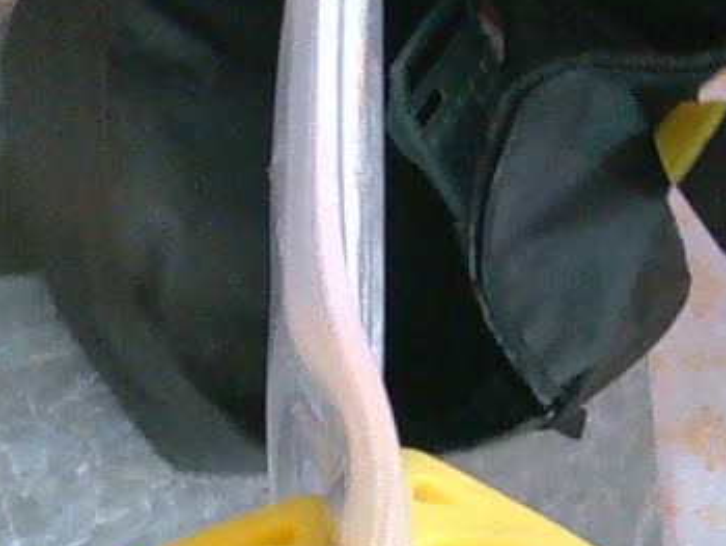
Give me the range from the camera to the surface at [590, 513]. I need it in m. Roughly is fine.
0.69m

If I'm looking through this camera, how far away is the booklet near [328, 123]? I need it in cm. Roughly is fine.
9cm

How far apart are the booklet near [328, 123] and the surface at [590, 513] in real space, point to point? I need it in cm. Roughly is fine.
66cm

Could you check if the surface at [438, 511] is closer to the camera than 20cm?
yes

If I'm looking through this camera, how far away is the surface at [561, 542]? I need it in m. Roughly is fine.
0.07m

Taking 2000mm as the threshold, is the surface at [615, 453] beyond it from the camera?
no

